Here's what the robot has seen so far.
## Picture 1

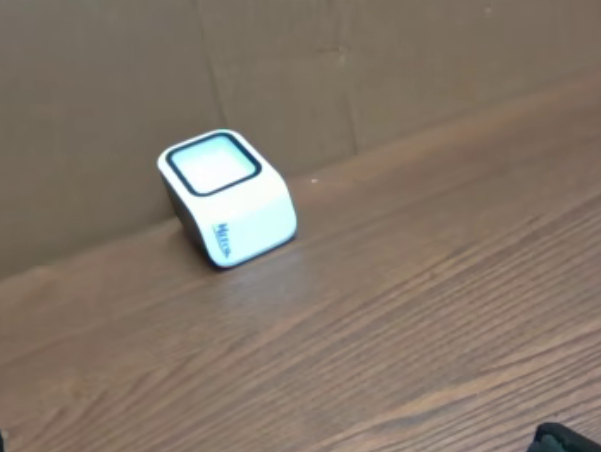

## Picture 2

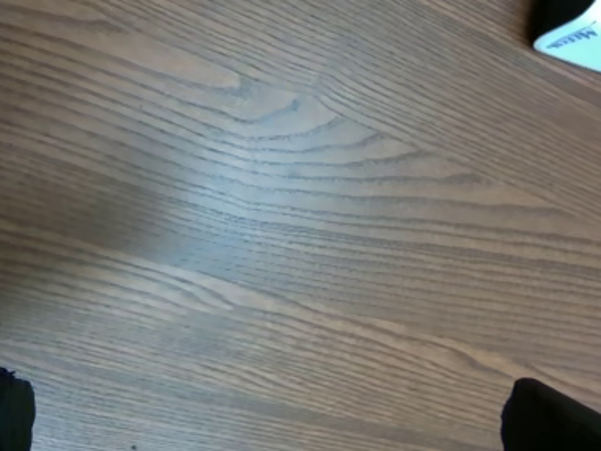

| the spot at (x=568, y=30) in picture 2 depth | 34 centimetres |
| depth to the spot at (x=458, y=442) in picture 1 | 29 centimetres |
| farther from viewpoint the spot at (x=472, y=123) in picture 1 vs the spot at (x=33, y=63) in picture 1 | the spot at (x=472, y=123) in picture 1 |
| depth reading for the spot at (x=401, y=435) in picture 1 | 30 centimetres |
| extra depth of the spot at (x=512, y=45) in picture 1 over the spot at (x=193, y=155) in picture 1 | 18 centimetres |
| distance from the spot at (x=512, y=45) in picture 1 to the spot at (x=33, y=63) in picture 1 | 56 centimetres |
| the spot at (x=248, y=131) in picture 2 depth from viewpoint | 31 centimetres |
